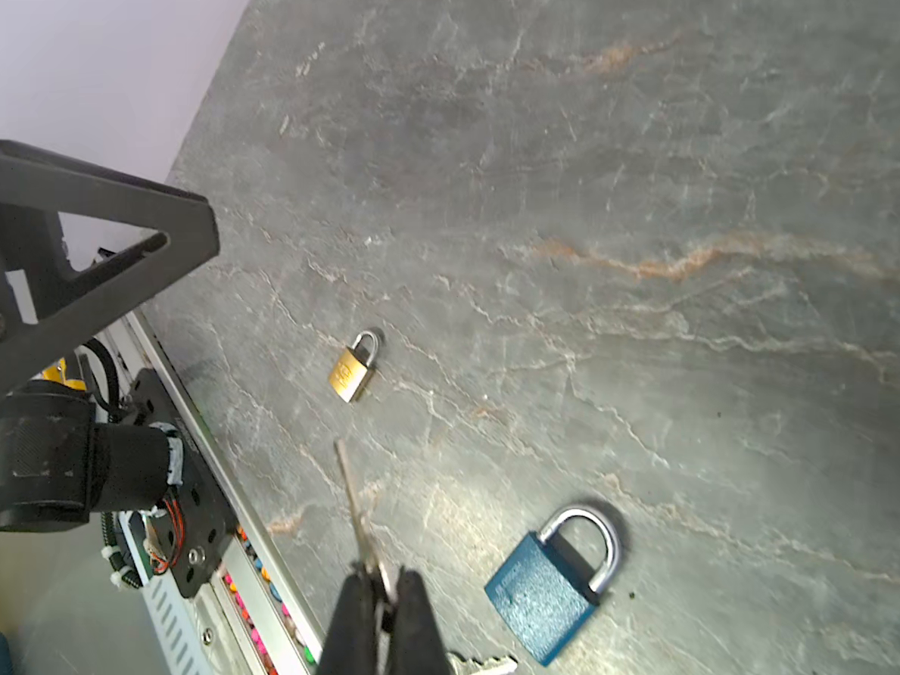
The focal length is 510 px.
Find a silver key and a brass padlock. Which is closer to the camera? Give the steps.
Silver key: at (472, 671), depth: about 24.3 cm
Brass padlock: at (351, 371), depth: about 32.2 cm
Compare the depths: 24.3 < 32.2
Closer: silver key
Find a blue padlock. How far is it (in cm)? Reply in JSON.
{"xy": [543, 601], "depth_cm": 21.8}
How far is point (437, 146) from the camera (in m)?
0.33
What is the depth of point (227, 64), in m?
0.54
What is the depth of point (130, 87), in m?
0.54
